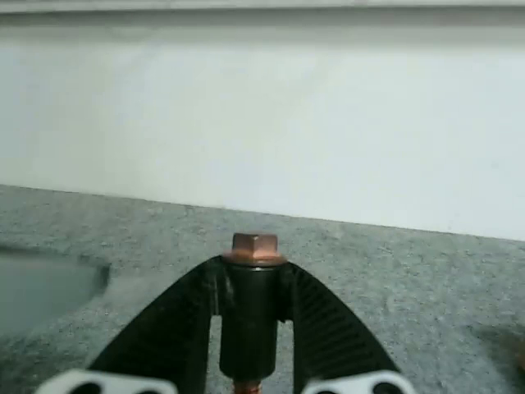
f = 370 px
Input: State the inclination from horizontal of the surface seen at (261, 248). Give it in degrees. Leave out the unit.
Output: 56
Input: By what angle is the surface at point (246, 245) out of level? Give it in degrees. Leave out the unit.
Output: 52
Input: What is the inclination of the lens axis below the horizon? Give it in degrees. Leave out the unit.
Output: 24
